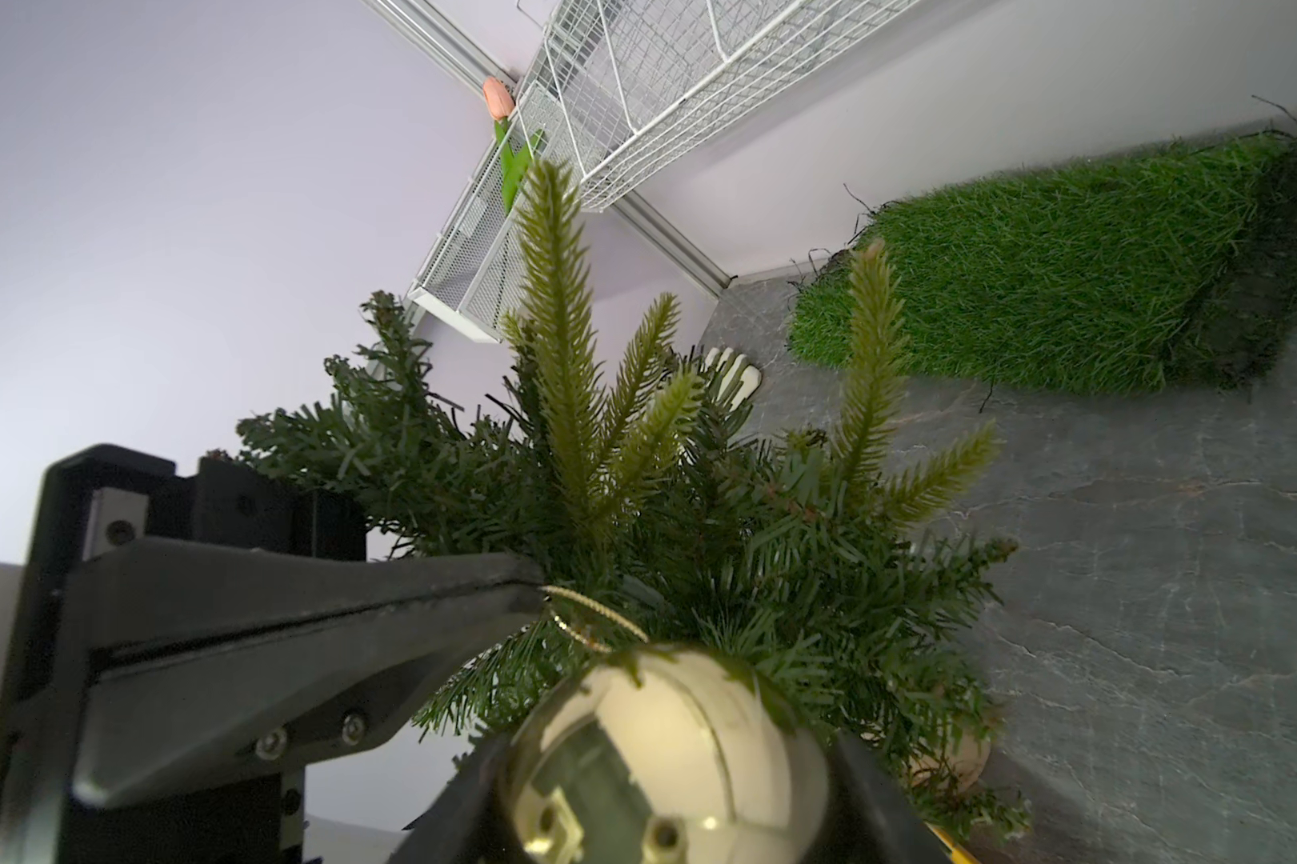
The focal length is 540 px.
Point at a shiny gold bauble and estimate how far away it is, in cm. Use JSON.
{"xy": [670, 845], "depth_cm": 6.5}
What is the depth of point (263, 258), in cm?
65.4
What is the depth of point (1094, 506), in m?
0.33
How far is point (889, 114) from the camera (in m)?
0.45
